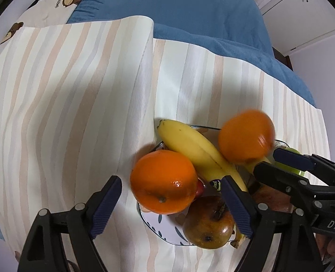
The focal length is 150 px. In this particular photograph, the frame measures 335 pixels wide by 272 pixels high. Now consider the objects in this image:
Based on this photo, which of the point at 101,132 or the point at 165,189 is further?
the point at 101,132

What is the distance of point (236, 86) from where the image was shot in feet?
0.677

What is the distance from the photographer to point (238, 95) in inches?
8.21

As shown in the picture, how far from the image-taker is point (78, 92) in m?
0.155

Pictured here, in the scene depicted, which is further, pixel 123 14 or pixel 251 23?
pixel 251 23

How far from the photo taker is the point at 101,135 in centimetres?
16.1

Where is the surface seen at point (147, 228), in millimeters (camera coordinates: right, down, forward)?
(-27, 123, 166)

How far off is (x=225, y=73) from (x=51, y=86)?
25.4 centimetres

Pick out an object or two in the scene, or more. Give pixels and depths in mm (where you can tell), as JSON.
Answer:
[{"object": "plate", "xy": [164, 234], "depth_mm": 170}, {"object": "striped cloth", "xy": [63, 95], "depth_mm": 150}, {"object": "cupboard door", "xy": [310, 12]}, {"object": "orange", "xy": [164, 181], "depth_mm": 132}]

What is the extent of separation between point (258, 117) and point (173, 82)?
0.379ft

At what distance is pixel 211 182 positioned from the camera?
15.9cm

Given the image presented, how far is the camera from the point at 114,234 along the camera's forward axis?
0.156 metres

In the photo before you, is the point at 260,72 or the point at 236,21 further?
the point at 236,21

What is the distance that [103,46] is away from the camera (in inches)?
6.25

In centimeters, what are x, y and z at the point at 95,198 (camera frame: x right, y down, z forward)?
(-4.8, 4.2, 8.3)

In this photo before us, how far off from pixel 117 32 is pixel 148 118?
128 millimetres

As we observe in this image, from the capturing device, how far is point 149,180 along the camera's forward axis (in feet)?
0.443

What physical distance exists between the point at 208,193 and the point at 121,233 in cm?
12.8
